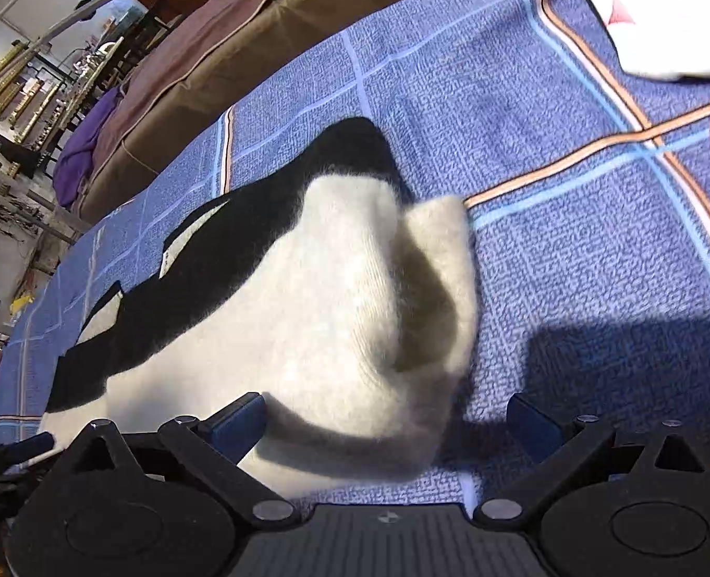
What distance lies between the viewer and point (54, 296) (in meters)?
0.563

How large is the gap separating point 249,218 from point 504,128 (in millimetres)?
170

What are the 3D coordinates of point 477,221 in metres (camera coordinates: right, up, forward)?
(0.061, 0.034, 0.187)

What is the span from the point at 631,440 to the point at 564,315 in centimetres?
8.8

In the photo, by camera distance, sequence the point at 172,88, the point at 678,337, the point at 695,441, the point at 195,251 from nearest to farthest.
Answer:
the point at 695,441 < the point at 678,337 < the point at 195,251 < the point at 172,88

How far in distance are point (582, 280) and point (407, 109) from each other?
15.8cm

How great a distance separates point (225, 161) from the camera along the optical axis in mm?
342

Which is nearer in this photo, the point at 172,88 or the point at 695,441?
the point at 695,441

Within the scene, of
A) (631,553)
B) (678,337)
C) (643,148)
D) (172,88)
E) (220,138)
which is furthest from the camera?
(172,88)

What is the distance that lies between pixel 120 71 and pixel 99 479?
3.872 metres

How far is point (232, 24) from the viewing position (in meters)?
0.648

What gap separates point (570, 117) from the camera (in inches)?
6.84

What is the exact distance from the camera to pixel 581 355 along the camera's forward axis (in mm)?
141

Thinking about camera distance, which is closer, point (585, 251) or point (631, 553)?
point (631, 553)

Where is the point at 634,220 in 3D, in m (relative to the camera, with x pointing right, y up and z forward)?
(0.127, 0.033, 0.143)

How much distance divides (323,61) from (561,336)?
0.970 feet

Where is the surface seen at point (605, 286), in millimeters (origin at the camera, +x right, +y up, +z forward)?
(108, 1, 144)

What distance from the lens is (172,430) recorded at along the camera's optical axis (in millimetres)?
84

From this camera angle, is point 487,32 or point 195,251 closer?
point 487,32

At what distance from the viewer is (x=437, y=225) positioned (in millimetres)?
169

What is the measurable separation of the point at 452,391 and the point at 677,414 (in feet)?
0.331

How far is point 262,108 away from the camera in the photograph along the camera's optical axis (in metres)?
0.337

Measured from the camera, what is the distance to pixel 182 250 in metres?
0.298
